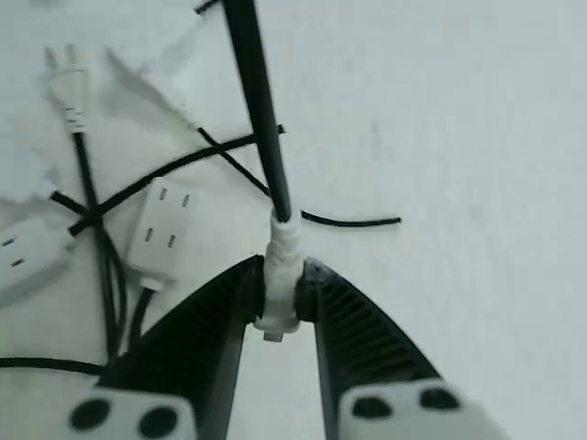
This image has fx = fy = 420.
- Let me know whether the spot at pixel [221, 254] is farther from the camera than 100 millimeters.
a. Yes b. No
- a
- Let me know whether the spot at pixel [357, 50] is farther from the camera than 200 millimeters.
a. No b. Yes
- b
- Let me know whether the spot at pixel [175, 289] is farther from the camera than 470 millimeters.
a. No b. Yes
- a
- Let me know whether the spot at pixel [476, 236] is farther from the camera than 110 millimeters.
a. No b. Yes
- b
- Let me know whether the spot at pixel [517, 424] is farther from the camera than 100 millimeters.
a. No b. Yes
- b
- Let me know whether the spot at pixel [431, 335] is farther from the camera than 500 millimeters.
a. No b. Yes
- a
